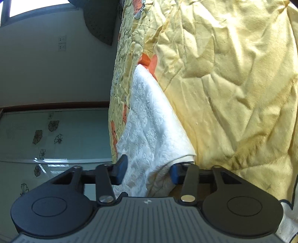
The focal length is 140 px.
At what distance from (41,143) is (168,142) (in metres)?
1.521

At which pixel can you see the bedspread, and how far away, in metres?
[232,93], 0.092 metres

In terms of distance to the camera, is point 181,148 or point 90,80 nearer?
point 181,148

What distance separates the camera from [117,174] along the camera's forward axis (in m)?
0.092

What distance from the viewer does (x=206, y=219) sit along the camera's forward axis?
4.1 cm

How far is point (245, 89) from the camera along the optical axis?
7.9 cm

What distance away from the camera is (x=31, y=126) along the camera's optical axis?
1.269 m

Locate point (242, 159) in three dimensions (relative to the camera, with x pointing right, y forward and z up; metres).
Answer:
(0.069, 0.082, -0.026)

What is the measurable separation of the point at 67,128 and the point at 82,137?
0.247m

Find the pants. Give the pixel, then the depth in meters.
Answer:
(149,131), 0.185 meters

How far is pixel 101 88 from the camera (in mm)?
1647

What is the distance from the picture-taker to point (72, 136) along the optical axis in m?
1.308

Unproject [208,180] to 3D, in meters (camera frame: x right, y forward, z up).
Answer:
(0.042, 0.082, -0.038)

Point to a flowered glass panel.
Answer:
(56,134)

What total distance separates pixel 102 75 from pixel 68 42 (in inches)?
23.47

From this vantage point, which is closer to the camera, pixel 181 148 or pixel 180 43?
pixel 181 148

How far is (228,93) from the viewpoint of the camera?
96mm

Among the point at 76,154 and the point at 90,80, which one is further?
the point at 90,80

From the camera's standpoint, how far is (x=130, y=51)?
35.9cm

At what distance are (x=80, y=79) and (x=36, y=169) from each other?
1121 mm
